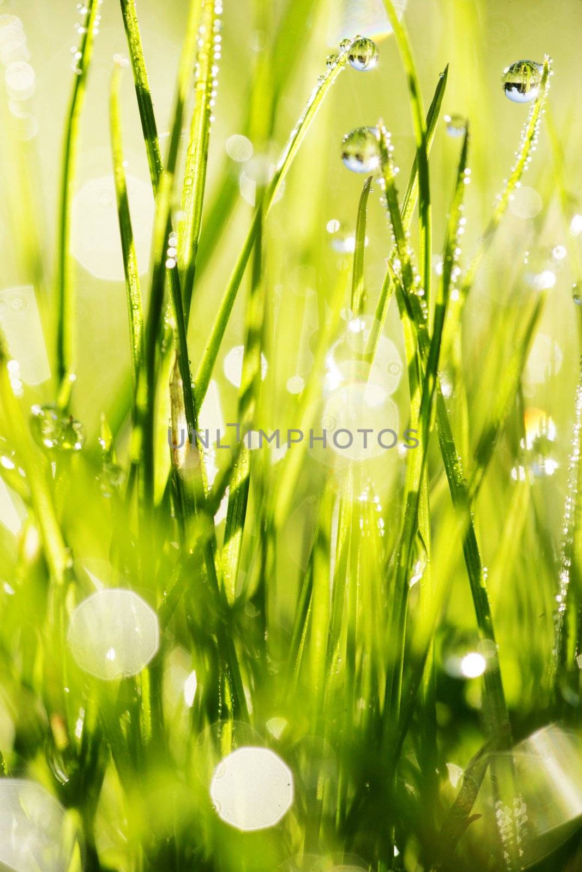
How far off is the spot at (376, 622) from whoever took this picture, in cm?

6.9

How far off is the grass blade seen at (256, 222) from whoever took this picture, in cm?

7.2

How far off is the blurred grass blade seen at (246, 423) from whoever took this picture, in cm?

7.3

